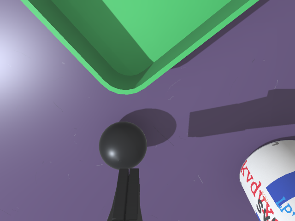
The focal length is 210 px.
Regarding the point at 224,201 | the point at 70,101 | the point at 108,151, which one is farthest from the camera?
the point at 224,201

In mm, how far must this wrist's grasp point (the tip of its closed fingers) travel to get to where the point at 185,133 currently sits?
73

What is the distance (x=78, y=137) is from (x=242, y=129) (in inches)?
5.93

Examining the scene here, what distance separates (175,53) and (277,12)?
3.14 inches

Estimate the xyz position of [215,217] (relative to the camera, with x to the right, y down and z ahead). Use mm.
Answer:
(78, 124, 244)

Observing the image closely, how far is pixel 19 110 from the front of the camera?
0.184m

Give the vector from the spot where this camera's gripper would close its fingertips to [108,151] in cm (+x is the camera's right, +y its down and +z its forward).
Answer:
(-1.8, -1.9, 1.4)

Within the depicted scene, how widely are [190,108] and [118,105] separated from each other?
62mm

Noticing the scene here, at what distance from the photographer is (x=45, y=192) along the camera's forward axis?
0.230m

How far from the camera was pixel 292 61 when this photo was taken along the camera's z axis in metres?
0.161

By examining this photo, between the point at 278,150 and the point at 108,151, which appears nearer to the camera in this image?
the point at 108,151

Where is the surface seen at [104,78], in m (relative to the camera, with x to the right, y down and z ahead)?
(-0.028, -0.021, 0.136)

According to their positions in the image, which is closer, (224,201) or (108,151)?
(108,151)

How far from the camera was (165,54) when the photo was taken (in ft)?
0.505

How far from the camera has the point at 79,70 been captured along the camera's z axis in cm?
16.7

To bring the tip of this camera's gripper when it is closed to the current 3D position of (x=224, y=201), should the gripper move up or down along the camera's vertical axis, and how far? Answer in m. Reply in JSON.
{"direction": "down", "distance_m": 0.052}

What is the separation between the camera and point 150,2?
0.465 ft

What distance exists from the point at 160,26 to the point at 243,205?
0.211 meters

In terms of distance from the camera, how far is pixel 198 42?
4.85 inches

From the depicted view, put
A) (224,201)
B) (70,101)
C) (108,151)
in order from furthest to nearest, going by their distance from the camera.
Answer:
(224,201) > (70,101) > (108,151)

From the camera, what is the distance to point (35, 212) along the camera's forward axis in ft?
0.805

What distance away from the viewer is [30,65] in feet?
0.545

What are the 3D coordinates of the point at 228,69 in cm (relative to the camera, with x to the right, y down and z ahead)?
(6.3, -3.2, 16.5)

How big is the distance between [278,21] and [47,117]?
0.198 metres

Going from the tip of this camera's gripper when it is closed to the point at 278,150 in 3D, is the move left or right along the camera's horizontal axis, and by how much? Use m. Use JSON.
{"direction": "right", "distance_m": 0.125}

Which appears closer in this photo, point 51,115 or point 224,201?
point 51,115

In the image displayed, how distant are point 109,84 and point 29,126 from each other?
0.104 meters
